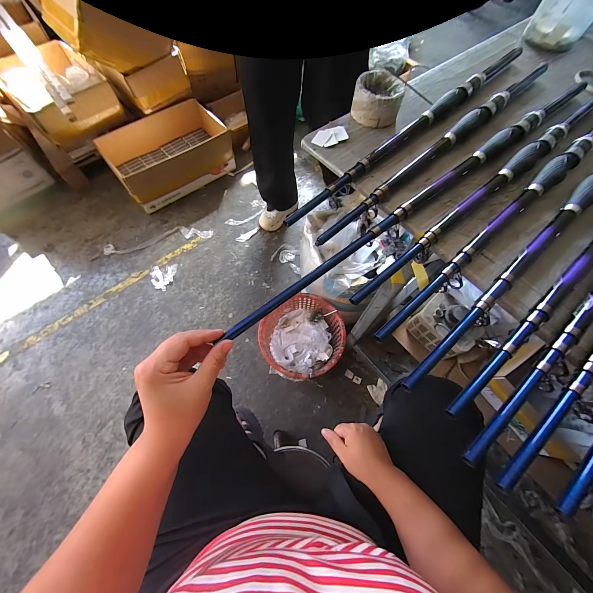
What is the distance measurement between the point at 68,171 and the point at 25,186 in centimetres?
23.5

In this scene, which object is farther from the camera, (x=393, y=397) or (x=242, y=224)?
(x=242, y=224)

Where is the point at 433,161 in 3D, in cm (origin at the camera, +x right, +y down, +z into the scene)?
(22.2, -21.9, 42.1)

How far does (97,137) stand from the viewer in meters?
1.263

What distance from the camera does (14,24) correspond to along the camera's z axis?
1.271m

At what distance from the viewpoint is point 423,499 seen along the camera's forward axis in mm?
346

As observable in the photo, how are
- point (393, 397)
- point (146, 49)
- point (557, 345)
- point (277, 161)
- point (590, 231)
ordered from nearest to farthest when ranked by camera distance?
1. point (557, 345)
2. point (590, 231)
3. point (393, 397)
4. point (277, 161)
5. point (146, 49)

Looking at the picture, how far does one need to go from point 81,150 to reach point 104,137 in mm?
128

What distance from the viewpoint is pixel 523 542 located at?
0.822 m

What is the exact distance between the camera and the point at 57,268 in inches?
48.10

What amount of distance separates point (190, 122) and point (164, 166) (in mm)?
401

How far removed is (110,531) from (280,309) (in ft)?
2.451

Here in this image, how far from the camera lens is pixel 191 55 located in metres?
1.370

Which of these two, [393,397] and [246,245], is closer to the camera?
[393,397]

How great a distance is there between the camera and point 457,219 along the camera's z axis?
360mm

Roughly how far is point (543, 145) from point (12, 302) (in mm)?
1849

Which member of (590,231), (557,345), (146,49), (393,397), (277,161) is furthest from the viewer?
(146,49)

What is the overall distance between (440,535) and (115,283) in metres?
1.393

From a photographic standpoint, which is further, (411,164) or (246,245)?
(246,245)

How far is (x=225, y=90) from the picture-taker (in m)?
1.580

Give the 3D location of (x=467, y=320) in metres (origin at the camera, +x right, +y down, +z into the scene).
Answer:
(0.192, 0.026, 0.291)

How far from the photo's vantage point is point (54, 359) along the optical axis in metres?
1.057

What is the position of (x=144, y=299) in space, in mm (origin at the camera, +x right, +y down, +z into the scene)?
(-696, 15, 1182)
